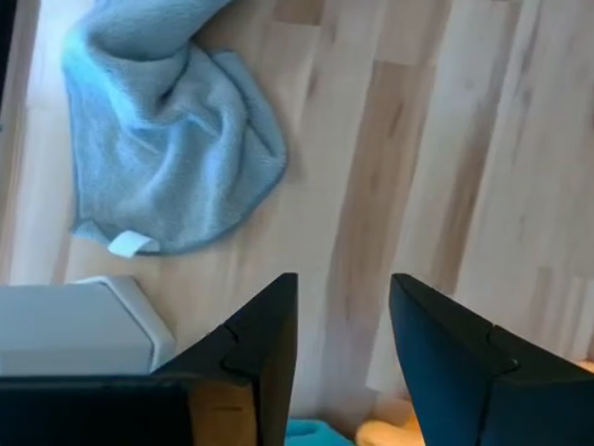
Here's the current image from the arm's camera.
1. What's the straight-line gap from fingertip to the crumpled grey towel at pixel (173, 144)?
23.7 centimetres.
